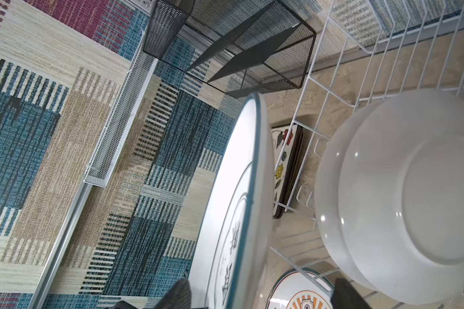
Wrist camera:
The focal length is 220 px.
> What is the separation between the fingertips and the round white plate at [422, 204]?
17.0cm
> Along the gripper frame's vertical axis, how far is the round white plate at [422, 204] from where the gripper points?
down: 2.5cm
